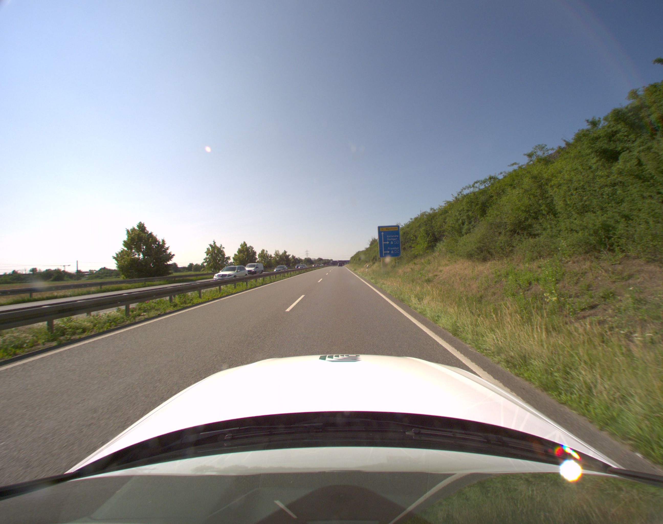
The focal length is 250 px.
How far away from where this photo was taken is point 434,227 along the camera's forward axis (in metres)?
22.7

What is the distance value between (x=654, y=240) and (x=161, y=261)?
34.4 meters

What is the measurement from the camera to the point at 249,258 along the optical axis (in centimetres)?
5583

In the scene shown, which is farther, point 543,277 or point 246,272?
point 246,272

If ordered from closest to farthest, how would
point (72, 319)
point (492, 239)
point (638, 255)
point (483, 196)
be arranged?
point (638, 255) → point (72, 319) → point (492, 239) → point (483, 196)

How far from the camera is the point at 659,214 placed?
5.65m

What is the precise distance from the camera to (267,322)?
625 cm

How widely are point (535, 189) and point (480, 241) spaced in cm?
326

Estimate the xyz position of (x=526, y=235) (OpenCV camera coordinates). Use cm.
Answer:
(757, -97, 989)

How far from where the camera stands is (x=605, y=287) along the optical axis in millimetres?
5729

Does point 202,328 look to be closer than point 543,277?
Yes

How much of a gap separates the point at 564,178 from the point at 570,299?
4.57 metres

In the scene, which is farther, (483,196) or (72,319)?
(483,196)

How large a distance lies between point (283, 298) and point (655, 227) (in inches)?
419

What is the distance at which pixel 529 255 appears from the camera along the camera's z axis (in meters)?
9.20

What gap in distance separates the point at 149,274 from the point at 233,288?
17.7 metres

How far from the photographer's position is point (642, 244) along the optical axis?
5421 millimetres

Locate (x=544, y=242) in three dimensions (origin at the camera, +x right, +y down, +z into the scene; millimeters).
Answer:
(7310, -610, 8711)

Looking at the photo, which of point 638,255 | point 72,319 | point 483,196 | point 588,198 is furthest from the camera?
point 483,196

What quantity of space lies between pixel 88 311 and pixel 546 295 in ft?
37.1

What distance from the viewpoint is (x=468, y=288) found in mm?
10520

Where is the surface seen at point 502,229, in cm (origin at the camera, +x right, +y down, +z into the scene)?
(698, -127, 1043)

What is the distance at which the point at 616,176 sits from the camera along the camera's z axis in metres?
6.48
